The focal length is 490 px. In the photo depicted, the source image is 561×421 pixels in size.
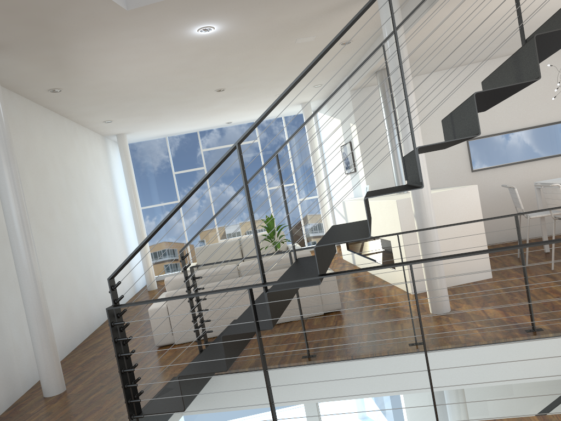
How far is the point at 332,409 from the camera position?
3.99 metres

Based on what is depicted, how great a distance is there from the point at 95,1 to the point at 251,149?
18.6 ft

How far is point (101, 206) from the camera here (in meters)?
6.40

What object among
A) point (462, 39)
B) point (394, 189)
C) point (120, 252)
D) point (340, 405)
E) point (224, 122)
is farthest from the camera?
point (224, 122)

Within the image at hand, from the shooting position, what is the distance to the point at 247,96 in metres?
6.33

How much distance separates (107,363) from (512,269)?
367 centimetres

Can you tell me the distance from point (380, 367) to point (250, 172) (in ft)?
19.4

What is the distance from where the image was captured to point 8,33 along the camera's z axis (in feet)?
10.2

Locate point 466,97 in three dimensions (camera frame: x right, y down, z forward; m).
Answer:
(2.26, -1.52, 5.89)

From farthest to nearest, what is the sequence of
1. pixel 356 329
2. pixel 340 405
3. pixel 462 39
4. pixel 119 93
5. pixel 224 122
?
pixel 224 122 → pixel 119 93 → pixel 462 39 → pixel 340 405 → pixel 356 329

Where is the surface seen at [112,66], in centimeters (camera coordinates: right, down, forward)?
(-143, -133, 411)

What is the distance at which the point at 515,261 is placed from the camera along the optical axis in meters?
4.80

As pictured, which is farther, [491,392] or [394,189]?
[491,392]

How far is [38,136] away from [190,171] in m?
3.81

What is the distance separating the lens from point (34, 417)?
3.01 m

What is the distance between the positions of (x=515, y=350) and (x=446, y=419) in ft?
4.06

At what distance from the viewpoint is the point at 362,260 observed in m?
5.83

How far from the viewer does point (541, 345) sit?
111 inches

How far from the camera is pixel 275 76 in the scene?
553cm

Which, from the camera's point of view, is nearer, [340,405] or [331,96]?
[331,96]

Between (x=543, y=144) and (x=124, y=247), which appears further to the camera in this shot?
(x=124, y=247)

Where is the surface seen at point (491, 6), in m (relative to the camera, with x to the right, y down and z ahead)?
(1.62, -1.67, 3.73)

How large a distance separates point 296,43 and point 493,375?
319 cm
